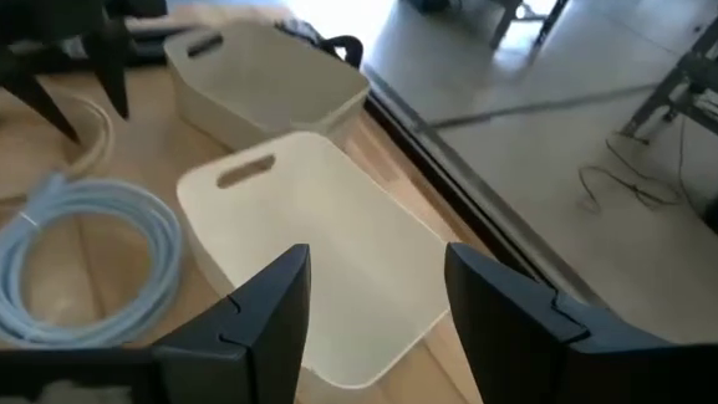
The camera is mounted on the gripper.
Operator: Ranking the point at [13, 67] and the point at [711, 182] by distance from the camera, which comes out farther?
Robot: That would be the point at [711, 182].
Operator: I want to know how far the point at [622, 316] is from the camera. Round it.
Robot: Somewhere near 158 centimetres.
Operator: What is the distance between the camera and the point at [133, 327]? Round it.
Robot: 28 centimetres from the camera.
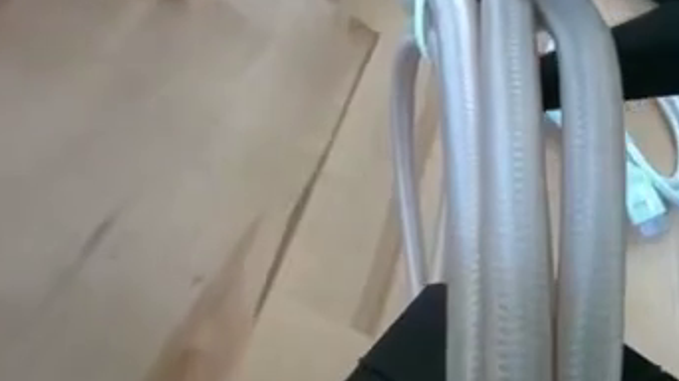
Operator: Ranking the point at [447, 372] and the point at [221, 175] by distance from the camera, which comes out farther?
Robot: That would be the point at [221, 175].
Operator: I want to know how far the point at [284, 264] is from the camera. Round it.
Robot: Somewhere near 24 centimetres.
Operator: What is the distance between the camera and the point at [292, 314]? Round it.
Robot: 23 centimetres from the camera.
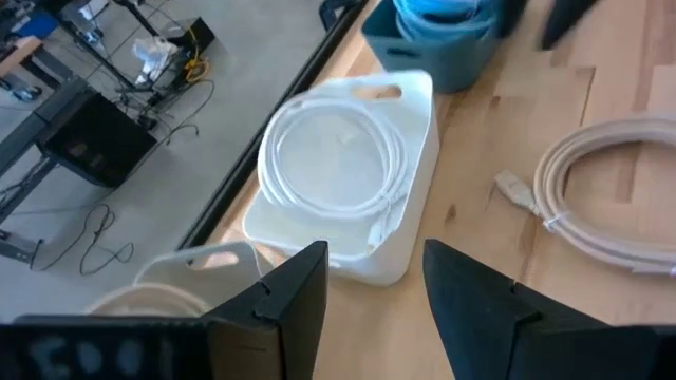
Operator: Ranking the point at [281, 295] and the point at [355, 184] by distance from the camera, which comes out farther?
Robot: That would be the point at [355, 184].
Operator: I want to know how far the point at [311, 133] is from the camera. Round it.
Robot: Somewhere near 37 centimetres.
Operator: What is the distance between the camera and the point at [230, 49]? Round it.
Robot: 294 centimetres from the camera.
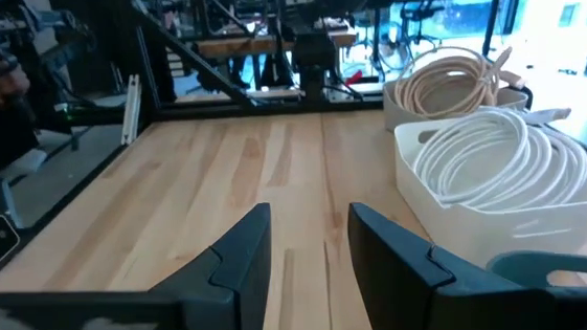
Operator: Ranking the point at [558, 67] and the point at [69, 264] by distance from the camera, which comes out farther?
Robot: That would be the point at [558, 67].
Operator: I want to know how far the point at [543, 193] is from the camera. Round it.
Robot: Somewhere near 31 centimetres.
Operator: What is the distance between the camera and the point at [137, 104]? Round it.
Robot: 70 centimetres from the camera.
